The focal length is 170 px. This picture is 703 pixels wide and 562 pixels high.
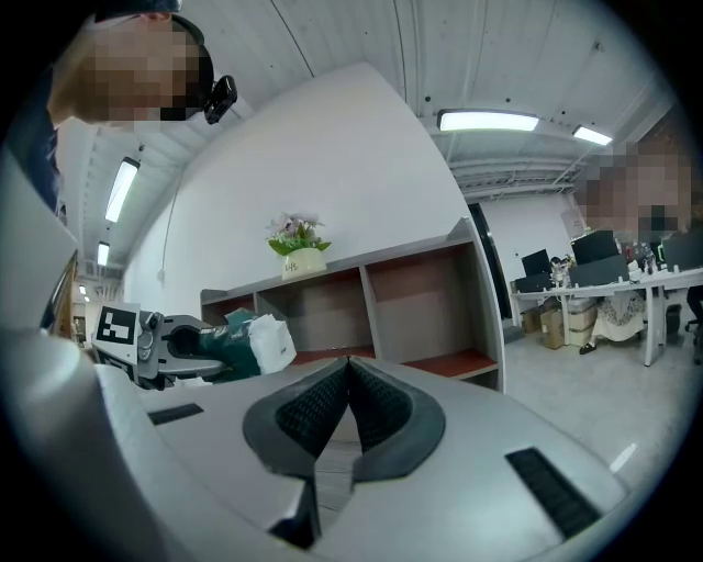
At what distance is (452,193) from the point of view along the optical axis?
0.45 metres

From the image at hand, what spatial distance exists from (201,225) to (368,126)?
1.06 m

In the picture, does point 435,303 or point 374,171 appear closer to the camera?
point 435,303

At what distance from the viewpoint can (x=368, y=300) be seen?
0.34 m

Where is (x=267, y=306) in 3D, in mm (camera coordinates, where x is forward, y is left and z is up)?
(456, 250, -86)

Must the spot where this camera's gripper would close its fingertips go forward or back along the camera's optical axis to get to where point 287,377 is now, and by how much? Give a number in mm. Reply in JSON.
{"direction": "back", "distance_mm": 36}

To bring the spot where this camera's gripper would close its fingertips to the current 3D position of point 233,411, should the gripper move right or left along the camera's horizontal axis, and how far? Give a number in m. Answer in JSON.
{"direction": "left", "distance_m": 0.033}

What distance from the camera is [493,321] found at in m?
0.28

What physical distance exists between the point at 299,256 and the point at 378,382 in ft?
1.30

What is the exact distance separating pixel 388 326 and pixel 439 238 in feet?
0.97

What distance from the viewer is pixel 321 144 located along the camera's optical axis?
61.6cm

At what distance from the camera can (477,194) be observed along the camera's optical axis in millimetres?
2656

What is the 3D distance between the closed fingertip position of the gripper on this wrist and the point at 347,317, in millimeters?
382

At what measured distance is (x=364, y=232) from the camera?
506 mm

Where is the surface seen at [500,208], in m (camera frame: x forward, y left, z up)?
(2.755, -3.235, 1.527)

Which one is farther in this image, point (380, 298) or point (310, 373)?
point (380, 298)

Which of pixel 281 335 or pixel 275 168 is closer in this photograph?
pixel 281 335

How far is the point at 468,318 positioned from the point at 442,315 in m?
0.08

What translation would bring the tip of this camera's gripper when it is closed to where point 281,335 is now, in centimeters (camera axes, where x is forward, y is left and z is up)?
(12.6, 9.9, -3.4)

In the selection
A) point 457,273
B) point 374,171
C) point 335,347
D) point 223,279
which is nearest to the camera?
point 457,273

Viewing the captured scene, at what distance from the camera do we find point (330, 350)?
468mm

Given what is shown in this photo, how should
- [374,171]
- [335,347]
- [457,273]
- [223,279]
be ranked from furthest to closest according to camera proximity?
[223,279]
[374,171]
[335,347]
[457,273]

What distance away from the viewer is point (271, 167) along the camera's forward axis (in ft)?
2.21

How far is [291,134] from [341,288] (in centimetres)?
85.9

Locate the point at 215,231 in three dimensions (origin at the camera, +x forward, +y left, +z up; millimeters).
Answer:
(721, 724, 249)

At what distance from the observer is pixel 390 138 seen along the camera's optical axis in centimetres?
53.5

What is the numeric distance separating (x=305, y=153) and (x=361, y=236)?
1.669 ft
